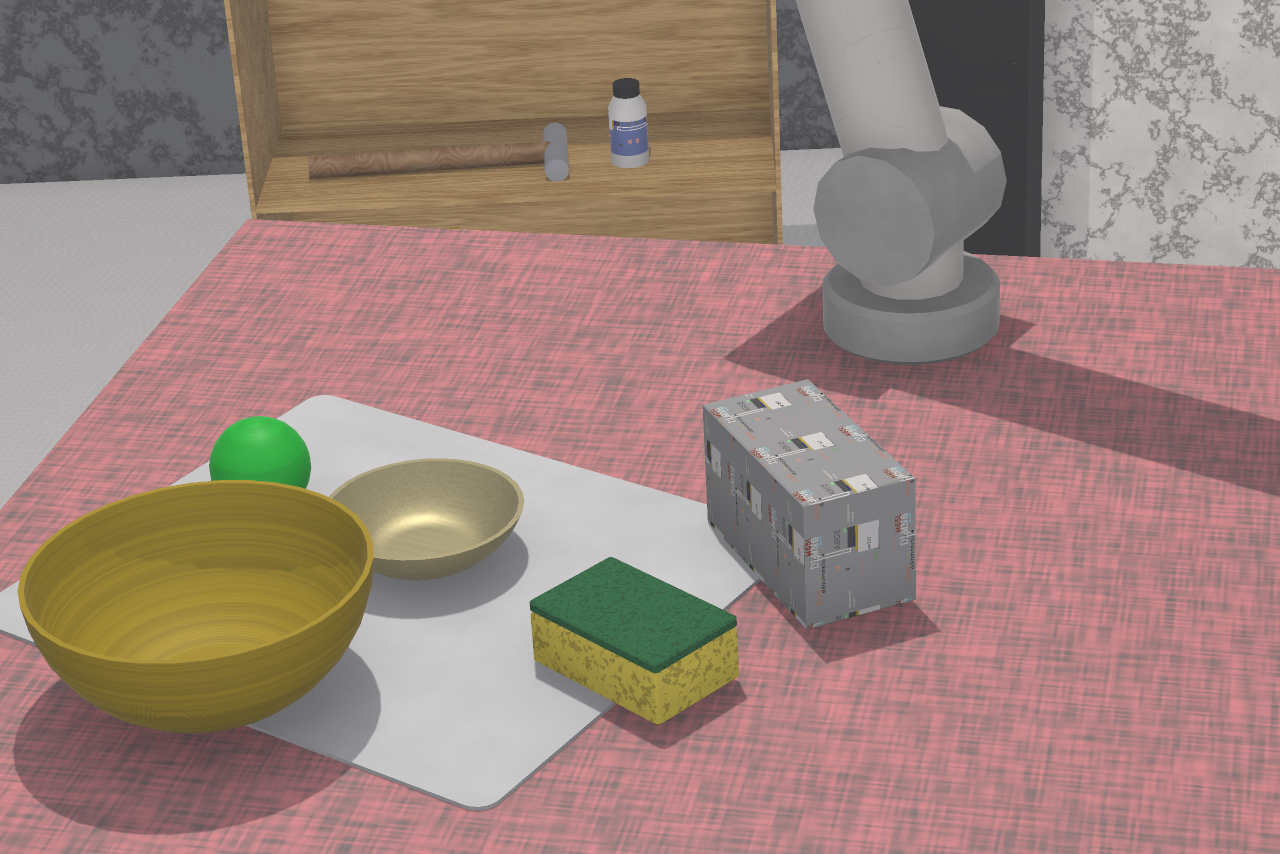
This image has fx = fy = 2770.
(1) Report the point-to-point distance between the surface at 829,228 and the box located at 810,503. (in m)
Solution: 0.33 m.
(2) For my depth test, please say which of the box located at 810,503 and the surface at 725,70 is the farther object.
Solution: The surface at 725,70.
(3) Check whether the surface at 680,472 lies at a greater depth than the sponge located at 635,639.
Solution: Yep.
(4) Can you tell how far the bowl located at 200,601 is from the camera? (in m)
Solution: 1.45 m.
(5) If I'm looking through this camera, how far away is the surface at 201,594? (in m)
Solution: 1.45 m.
